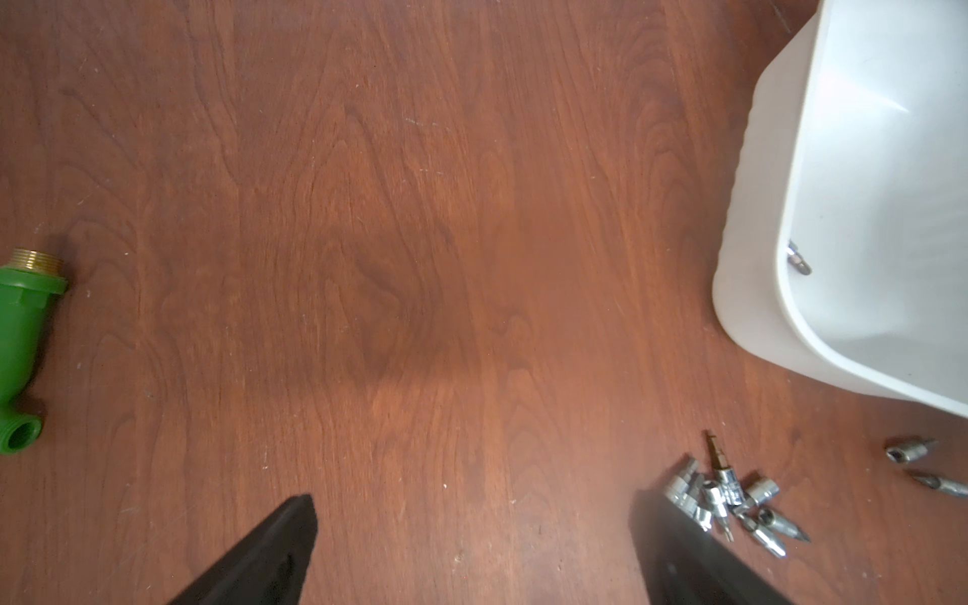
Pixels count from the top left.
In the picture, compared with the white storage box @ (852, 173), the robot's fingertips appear lower.
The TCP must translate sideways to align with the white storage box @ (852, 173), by 29.0 centimetres to the right.
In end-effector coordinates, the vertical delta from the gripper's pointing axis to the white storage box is 5.8 centimetres up.
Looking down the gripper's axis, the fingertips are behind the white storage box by 21.6 centimetres.
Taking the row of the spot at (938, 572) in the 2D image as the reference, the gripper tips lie above it.
